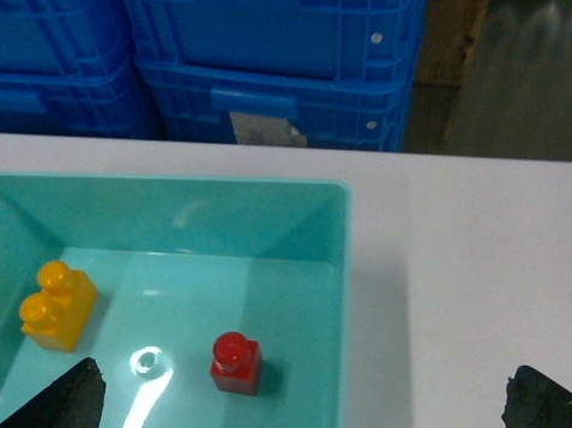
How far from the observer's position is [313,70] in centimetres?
52.6

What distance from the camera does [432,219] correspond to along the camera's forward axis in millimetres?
468

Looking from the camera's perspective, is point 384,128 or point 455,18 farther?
point 455,18

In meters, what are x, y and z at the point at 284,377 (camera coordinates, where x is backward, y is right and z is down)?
(-0.373, -0.001, 0.129)

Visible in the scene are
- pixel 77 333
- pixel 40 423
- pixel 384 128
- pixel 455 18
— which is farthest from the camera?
pixel 455 18

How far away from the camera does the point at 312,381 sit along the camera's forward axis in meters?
0.369

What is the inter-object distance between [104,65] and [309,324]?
0.378 metres

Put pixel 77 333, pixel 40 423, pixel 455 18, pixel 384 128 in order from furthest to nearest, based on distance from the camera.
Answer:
pixel 455 18, pixel 384 128, pixel 77 333, pixel 40 423

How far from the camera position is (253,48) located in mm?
524

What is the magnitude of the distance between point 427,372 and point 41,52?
20.79 inches

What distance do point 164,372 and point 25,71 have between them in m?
0.419

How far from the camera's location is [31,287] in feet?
1.425

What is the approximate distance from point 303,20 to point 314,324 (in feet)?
0.960

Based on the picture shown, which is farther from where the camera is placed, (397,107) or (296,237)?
(397,107)

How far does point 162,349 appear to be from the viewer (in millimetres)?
393

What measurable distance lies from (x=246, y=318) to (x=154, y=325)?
3.18 inches

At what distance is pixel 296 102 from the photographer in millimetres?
548

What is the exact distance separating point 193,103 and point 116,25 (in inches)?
4.77

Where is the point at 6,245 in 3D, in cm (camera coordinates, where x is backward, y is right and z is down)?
(-41.1, -24.8, 2.8)

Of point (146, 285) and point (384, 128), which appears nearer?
point (146, 285)

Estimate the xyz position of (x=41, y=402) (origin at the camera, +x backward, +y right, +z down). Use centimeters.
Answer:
(-7.8, -4.2, 3.2)

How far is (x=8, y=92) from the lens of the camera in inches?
23.22

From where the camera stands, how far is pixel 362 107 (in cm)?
53.8
